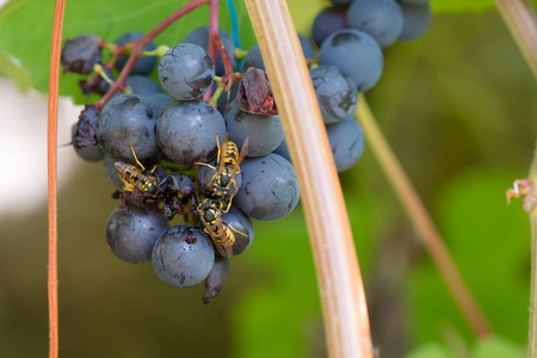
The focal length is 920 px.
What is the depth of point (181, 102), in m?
0.176
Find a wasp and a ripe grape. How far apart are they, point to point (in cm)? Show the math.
Wasp: pixel (227, 168), depth ≈ 17.4 cm
Ripe grape: pixel (190, 131), depth ≈ 17.2 cm
Difference across the image ≈ 1.0 cm
Depth difference = 17.4 - 17.2 = 0.2 cm
Distance = sqrt(difference across the image^2 + depth difference^2) = sqrt(1.0^2 + 0.2^2) = 1.0 cm
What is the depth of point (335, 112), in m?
0.190
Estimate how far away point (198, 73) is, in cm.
17.3
